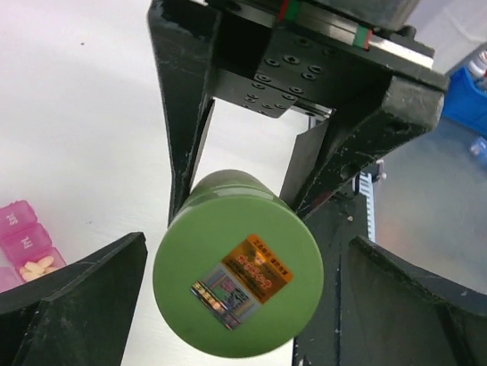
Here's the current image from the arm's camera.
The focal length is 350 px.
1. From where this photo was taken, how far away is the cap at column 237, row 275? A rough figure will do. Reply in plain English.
The cap at column 237, row 275 lies at roughly 4 in from the camera.
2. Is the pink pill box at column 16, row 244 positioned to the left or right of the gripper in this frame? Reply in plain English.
Aligning the TCP with the pink pill box at column 16, row 244 requires a shift to the left.
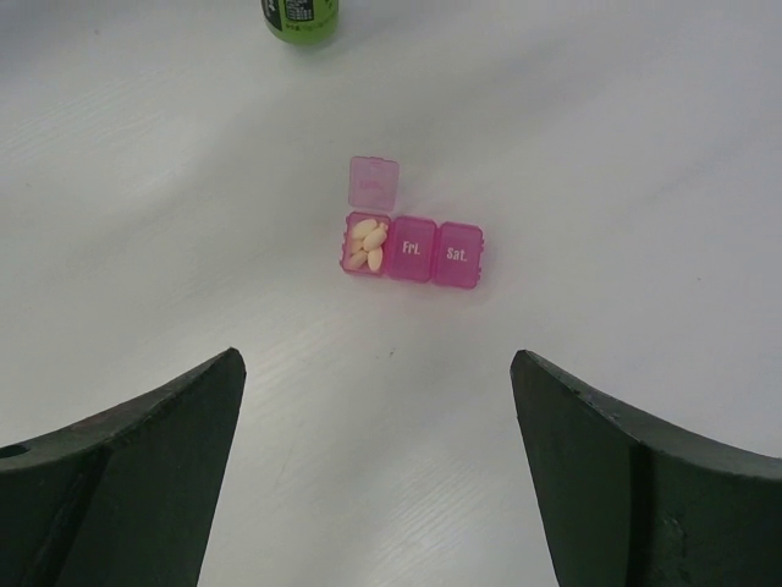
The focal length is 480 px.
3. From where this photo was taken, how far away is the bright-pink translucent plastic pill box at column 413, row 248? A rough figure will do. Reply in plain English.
The bright-pink translucent plastic pill box at column 413, row 248 lies at roughly 12 in from the camera.
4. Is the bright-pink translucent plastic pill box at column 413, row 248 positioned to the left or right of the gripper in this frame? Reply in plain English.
Aligning the TCP with the bright-pink translucent plastic pill box at column 413, row 248 requires a shift to the right.
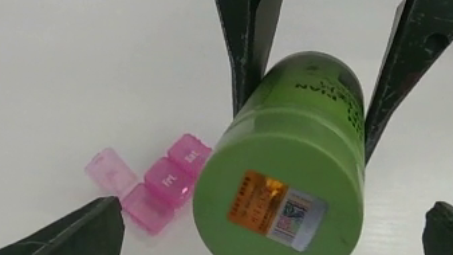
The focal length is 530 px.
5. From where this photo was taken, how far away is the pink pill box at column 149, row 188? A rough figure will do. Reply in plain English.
The pink pill box at column 149, row 188 lies at roughly 17 in from the camera.
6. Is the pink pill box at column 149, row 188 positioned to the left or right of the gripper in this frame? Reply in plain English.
Aligning the TCP with the pink pill box at column 149, row 188 requires a shift to the left.
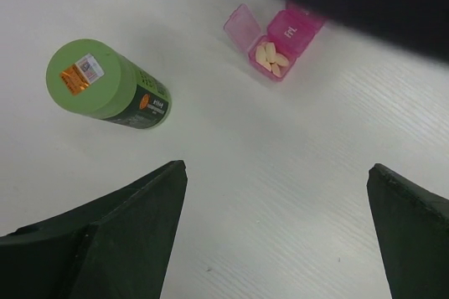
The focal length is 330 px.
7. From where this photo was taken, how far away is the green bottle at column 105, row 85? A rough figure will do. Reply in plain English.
The green bottle at column 105, row 85 lies at roughly 8 in from the camera.
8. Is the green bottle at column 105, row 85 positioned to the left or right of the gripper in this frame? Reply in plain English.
Aligning the TCP with the green bottle at column 105, row 85 requires a shift to the left.
